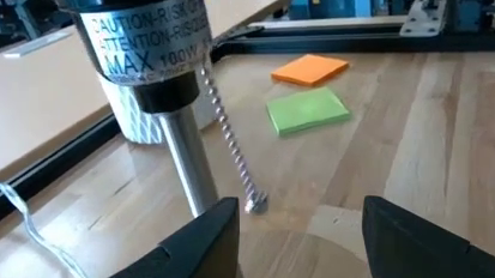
Input: If the jaws kept going straight ahead, would they pass within 3 cm of the thin metal rod seen at 179,124?
Output: No.
Input: please estimate depth for the thin metal rod seen at 179,124
Report lengths in cm. Reply in plain English.
Output: In this image, the depth of the thin metal rod seen at 179,124 is roughly 12 cm.
